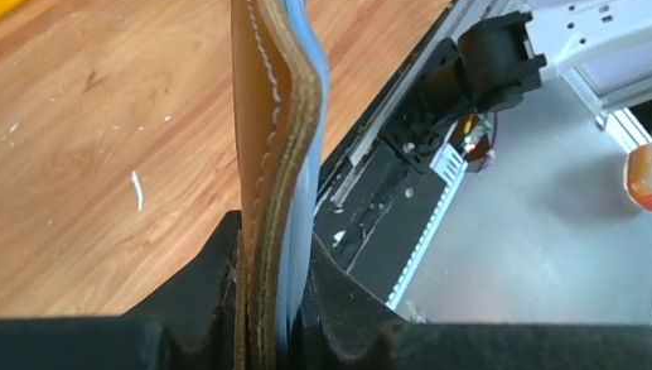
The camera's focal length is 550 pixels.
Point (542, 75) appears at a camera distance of 54 centimetres.
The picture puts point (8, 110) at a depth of 40 centimetres.
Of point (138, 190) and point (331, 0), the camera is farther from point (331, 0).
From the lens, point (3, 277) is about 37 centimetres away.
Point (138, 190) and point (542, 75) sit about 40 centimetres from each other.
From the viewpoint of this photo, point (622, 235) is 83 centimetres away.
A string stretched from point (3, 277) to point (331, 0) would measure 44 centimetres.
